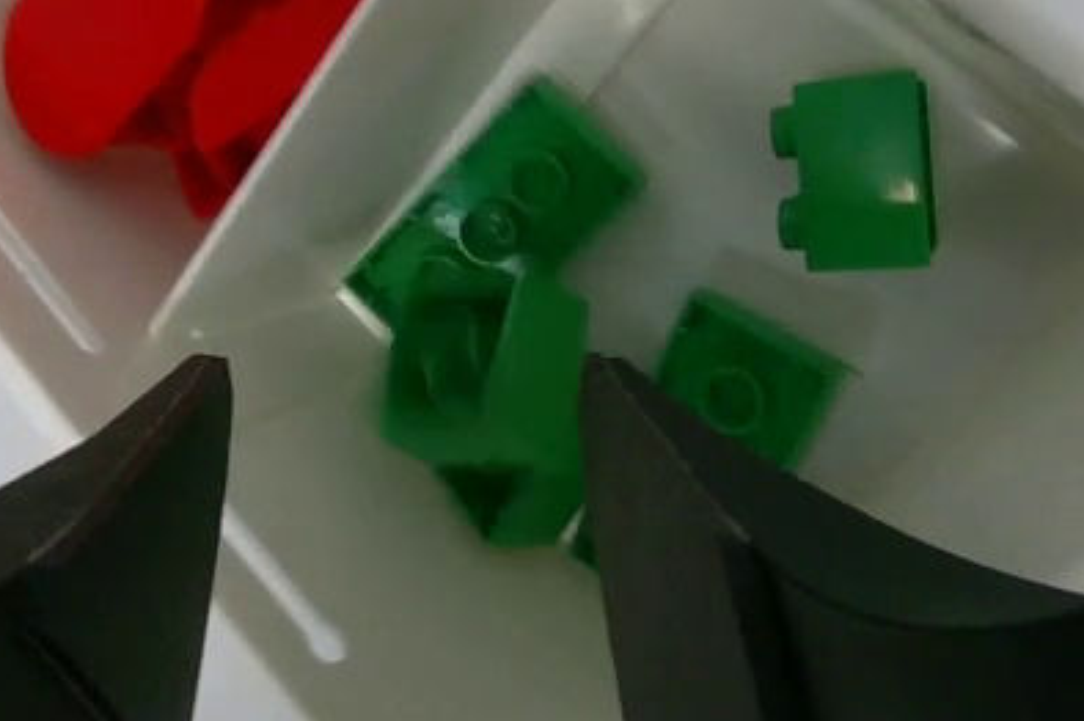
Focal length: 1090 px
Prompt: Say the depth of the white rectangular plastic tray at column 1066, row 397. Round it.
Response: 19 centimeters

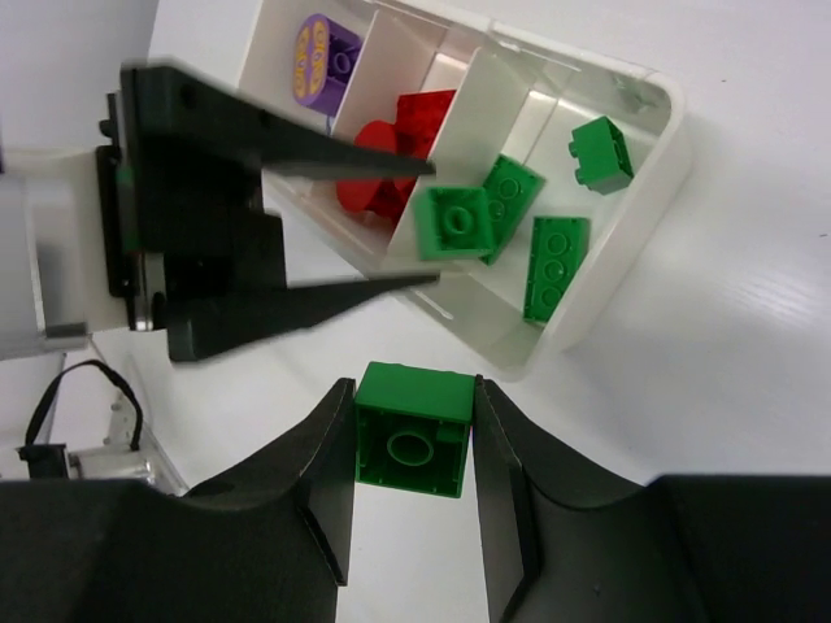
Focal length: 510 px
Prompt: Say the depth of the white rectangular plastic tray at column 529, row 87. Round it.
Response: 31 centimeters

